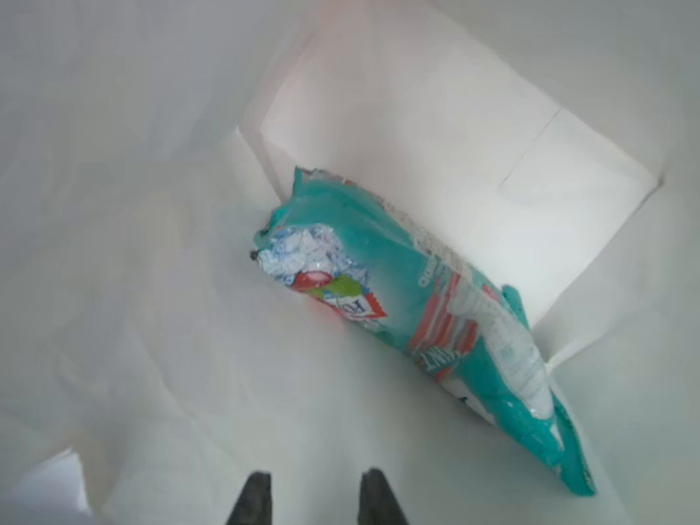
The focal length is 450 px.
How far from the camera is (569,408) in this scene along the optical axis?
259 mm

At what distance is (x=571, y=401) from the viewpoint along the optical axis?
27.0 centimetres

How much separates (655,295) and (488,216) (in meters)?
0.096

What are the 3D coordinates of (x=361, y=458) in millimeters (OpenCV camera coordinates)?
(4, 73, 186)

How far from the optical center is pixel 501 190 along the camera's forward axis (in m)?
0.297

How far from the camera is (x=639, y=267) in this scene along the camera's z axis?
0.861ft

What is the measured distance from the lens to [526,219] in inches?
11.73

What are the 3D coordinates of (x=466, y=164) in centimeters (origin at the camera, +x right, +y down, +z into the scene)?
(7.4, -6.0, 29.4)

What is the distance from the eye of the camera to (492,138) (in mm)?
288

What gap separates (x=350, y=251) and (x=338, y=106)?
0.122 metres

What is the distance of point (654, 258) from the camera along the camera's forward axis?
10.10 inches

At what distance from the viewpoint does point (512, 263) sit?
0.983ft

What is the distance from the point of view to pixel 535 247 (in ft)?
0.982

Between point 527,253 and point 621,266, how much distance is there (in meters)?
0.051

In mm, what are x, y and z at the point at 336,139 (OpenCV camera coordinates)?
(-9, -75, 287)

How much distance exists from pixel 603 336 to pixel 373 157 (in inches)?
6.49

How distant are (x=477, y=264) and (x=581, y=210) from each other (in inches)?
2.70

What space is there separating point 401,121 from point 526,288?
0.422 feet
